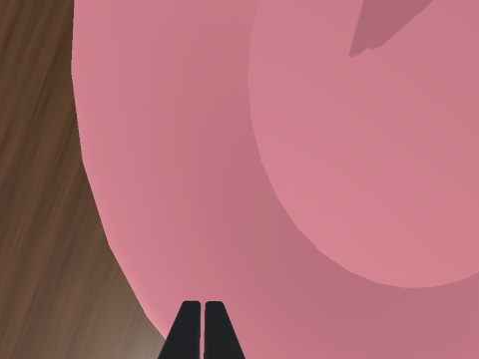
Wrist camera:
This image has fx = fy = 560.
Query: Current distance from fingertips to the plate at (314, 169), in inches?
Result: 3.2 inches
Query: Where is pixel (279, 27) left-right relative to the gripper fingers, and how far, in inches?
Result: 0.9 inches to the right
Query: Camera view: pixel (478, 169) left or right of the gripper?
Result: right
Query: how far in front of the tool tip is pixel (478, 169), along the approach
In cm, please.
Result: 9.6 centimeters
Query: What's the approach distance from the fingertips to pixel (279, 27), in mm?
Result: 85 millimeters
